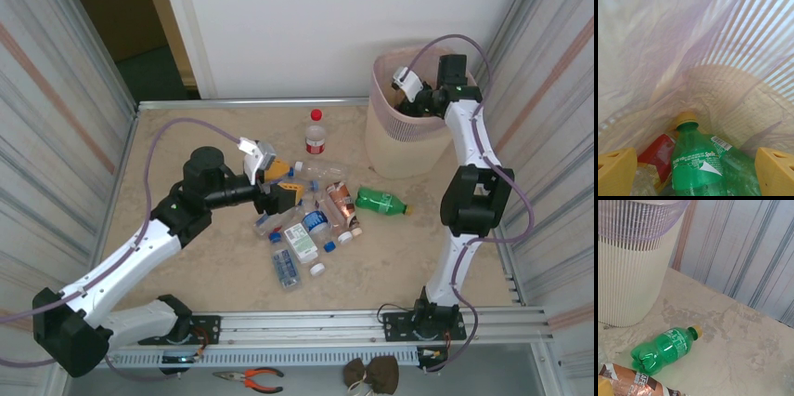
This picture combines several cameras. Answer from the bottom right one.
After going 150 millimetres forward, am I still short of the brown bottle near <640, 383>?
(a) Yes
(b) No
a
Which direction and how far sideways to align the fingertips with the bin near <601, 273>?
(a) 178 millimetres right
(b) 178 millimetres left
b
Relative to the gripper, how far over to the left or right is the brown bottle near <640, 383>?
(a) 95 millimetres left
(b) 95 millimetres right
a
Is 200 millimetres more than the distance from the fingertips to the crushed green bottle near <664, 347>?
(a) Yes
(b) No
b
